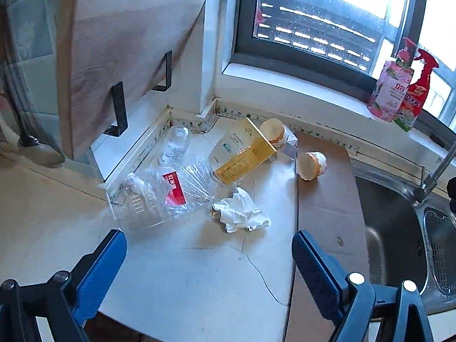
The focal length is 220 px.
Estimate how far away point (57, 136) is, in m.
0.29
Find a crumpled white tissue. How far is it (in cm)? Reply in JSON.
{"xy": [240, 213], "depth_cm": 34.3}
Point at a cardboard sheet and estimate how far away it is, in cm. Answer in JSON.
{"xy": [330, 213], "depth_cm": 36.5}
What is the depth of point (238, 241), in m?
0.34
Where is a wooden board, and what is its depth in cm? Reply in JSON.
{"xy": [124, 52], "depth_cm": 20.2}
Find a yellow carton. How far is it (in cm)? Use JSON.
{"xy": [243, 157], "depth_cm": 38.5}
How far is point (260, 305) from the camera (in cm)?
26.3
